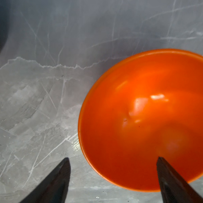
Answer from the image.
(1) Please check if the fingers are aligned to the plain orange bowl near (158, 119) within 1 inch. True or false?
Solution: False
